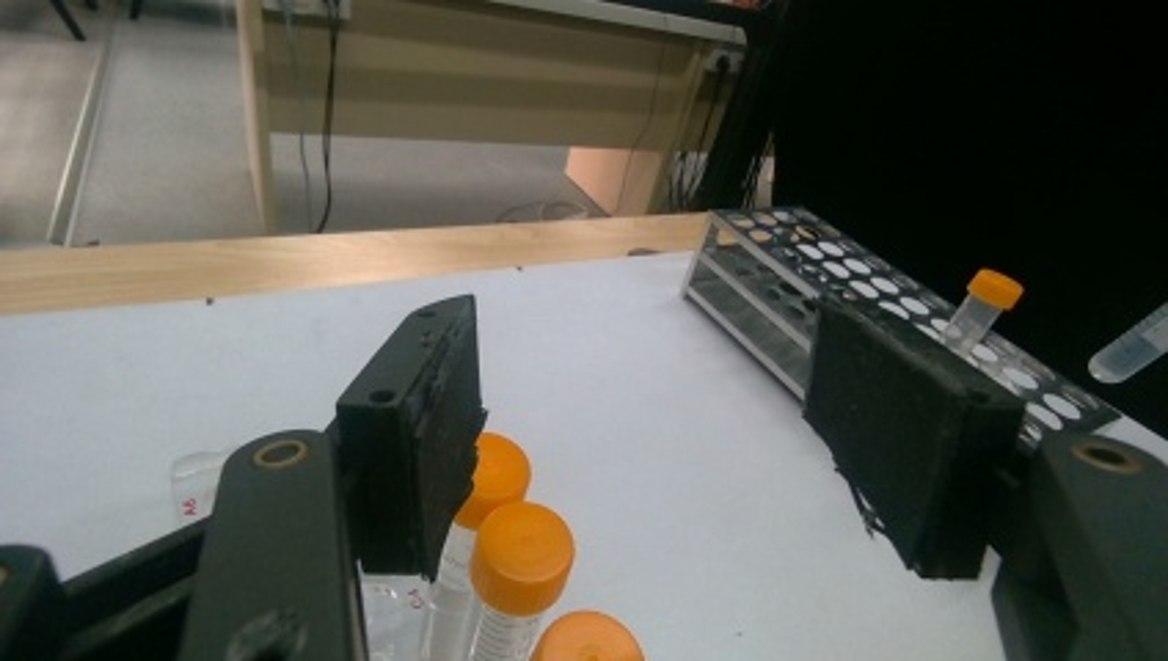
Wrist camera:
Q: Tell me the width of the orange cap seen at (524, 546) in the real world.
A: Approx. 1.9 centimeters
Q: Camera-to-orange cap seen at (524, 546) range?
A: Approx. 12.2 centimeters
